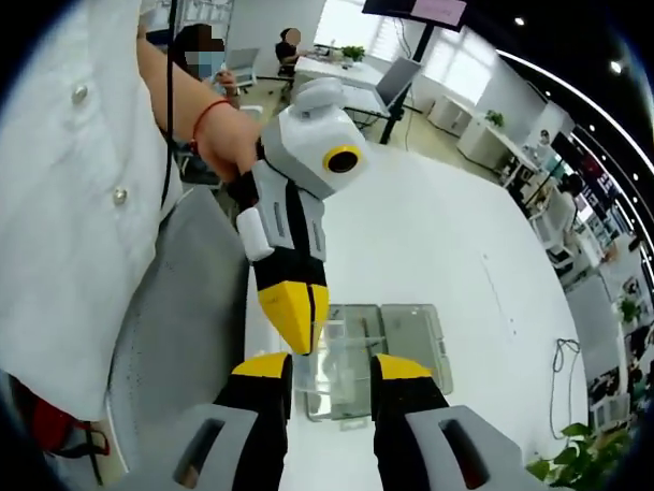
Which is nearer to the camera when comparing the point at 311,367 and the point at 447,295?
the point at 311,367

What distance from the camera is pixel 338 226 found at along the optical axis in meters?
0.464

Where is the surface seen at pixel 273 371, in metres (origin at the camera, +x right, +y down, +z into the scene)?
(-0.023, 0.053, 0.085)

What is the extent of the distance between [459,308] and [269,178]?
1.445 feet

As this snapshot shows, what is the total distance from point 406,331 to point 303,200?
26.6 centimetres

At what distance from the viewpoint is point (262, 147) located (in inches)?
6.16

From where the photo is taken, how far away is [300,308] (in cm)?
13.4

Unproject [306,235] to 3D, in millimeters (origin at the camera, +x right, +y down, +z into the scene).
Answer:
(-15, -7, 170)

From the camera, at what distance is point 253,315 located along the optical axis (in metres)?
0.317

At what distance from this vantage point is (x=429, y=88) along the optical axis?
3719 mm

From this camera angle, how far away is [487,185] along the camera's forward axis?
2.811 ft

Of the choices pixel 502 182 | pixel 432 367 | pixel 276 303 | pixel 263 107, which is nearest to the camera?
pixel 276 303

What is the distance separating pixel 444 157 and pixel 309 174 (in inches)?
133.76

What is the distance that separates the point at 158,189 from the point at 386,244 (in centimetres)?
41.2

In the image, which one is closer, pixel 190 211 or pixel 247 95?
pixel 190 211

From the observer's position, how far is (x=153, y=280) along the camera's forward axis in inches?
7.50

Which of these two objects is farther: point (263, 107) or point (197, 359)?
point (263, 107)

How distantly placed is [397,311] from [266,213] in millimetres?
282

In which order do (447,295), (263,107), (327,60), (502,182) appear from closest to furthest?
(447,295), (327,60), (263,107), (502,182)

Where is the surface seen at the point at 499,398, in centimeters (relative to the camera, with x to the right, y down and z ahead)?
(35.5, 30.9, 28.3)

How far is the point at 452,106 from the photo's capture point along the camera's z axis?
3417 millimetres

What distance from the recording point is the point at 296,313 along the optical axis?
0.431 ft

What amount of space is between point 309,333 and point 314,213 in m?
0.097
